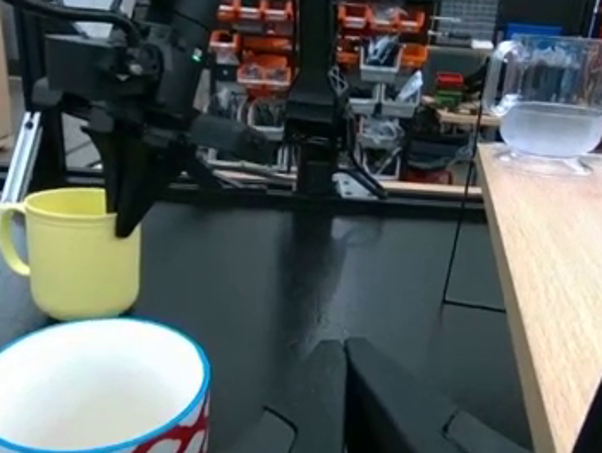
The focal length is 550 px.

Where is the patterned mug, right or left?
left
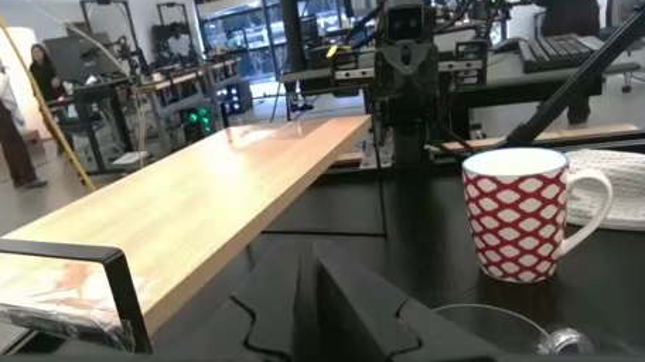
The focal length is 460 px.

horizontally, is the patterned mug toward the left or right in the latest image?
right
